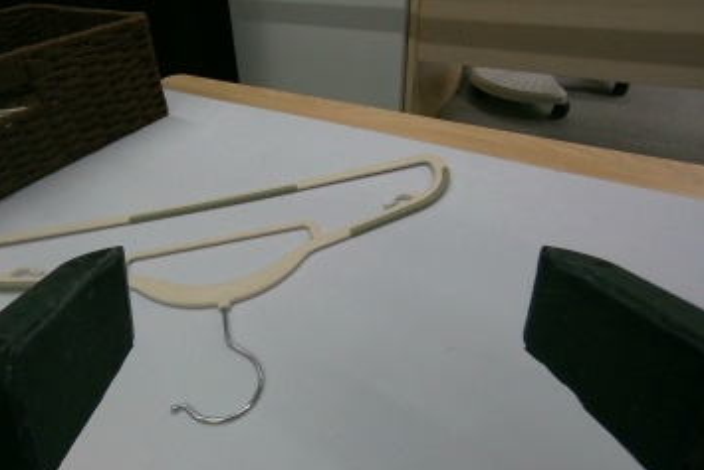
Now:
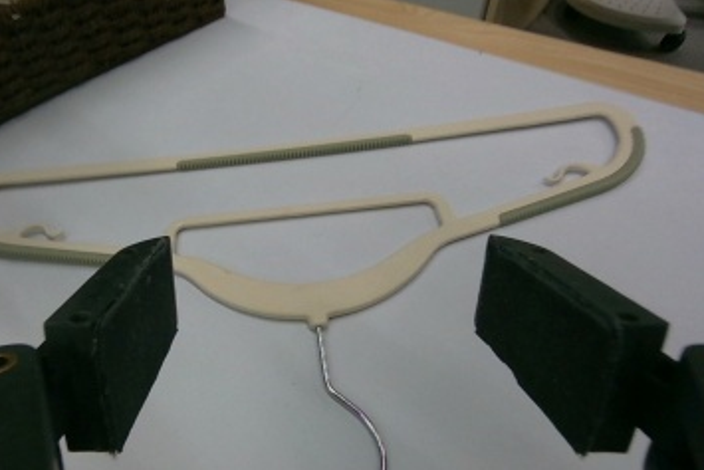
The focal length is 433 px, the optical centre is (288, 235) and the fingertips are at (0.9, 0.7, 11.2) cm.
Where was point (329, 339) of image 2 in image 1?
[231, 316]
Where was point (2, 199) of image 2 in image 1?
out of view
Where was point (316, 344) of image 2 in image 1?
[222, 319]
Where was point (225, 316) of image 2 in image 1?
[160, 310]
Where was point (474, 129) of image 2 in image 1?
[340, 178]
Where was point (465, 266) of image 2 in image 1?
[326, 263]
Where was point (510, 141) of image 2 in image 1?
[364, 183]
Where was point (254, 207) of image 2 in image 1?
[184, 241]
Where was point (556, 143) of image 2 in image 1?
[394, 182]
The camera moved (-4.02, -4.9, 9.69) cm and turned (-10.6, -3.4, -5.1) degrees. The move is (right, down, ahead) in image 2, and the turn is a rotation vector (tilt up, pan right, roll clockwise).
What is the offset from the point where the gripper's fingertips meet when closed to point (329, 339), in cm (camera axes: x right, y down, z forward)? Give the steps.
In image 1: (231, 316)
Lens distortion: small
Without the rotation = (231, 316) rotated by (10.6, 3.4, 5.1) degrees = (254, 231)
Disparity in y = 231 - 339 = -108 px
Pixels from centre = 231 - 235 = -4 px
Depth = (focal length * move down - pixels from centre * move ahead) / disparity = (433 * (-4.9) - (-4) * 9.69) / (-108) = (-2121.7 - (-38.76)) / (-108) = -2082.94 / (-108) = 19.3 cm
Right of the camera = (x - centre x) * depth / focal length = (329 - 288) * 19.3 / 433 = 1.8 cm
Down from the camera = (y - centre y) * depth / focal length = (339 - 235) * 19.3 / 433 = 4.6 cm
From the fingertips = (right, down, depth) - fingertips = (1.8, 4.6, 19.3) - (0.9, 0.7, 11.2) = (0.9, 3.9, 8.1) cm
Between the fingers? no
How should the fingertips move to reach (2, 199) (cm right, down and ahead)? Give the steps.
In image 1: out of view, so can't triangulate
Depth ≈ 26.9 cm
Right of the camera ≈ -18.0 cm
Down from the camera ≈ -2.3 cm
From the fingertips = (right, down, depth) - fingertips = (-18.0, -2.3, 26.9) - (0.9, 0.7, 11.2) = (-18.9, -3.0, 15.7) cm
Between the fingers? no
